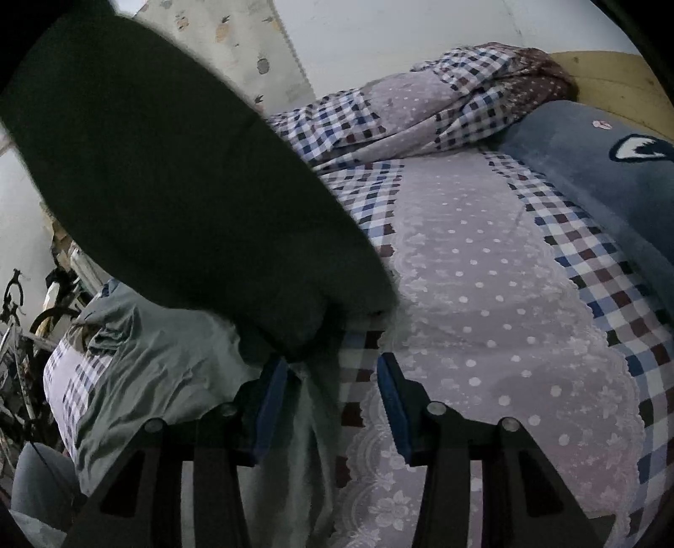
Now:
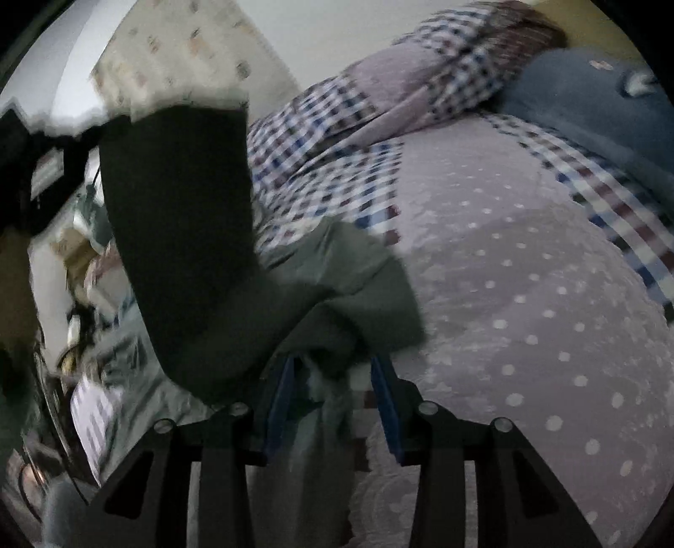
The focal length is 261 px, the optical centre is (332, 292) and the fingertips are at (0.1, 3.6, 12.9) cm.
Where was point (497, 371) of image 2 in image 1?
[462, 362]
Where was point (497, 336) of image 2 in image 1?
[463, 338]
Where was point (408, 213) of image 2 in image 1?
[402, 232]
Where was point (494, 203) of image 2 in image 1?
[476, 235]
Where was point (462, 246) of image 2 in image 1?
[444, 267]
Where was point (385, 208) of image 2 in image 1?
[382, 225]
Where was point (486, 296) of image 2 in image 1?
[458, 308]
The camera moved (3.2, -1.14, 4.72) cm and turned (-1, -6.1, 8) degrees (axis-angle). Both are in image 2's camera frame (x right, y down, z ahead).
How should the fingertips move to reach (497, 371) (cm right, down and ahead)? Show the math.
In image 1: (462, 362)
Lens distortion: too large to triangulate
Estimated depth ≈ 14.2 cm
Right of the camera ≈ 11.0 cm
Down from the camera ≈ 5.3 cm
Offset = (right, down, depth) - fingertips = (11.0, 5.3, 14.2) - (0.1, 3.6, 12.9) = (10.9, 1.7, 1.3) cm
If I closed now, would that point be between the fingertips? no
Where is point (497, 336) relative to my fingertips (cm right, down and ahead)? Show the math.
In image 1: (463, 338)
Lens distortion: too large to triangulate
Estimated depth ≈ 15.8 cm
Right of the camera ≈ 11.9 cm
Down from the camera ≈ 3.2 cm
Offset = (right, down, depth) - fingertips = (11.9, 3.2, 15.8) - (0.1, 3.6, 12.9) = (11.8, -0.4, 2.9) cm
If I closed now, would that point be between the fingertips? no
